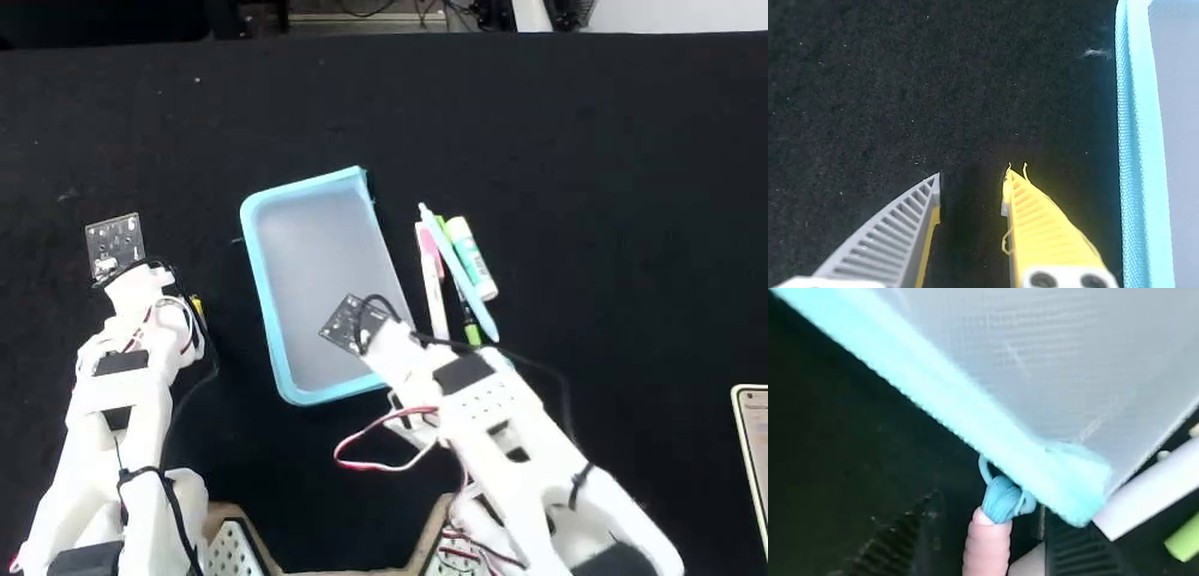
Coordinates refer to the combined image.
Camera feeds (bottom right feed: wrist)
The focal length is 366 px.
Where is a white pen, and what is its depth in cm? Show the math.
Pixel: (1174, 484)
Opposite edges: (1163, 459), (1188, 494)
Apparent size = sqrt((1188 - 1163)^2 + (494 - 459)^2) = 43 px
True size: about 1.3 cm
Depth = focal length * true size / apparent size = 366 * 1.3 / 43 = 11.1 cm
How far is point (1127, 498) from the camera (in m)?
0.118
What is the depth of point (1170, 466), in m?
0.114
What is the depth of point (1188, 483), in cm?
11.2
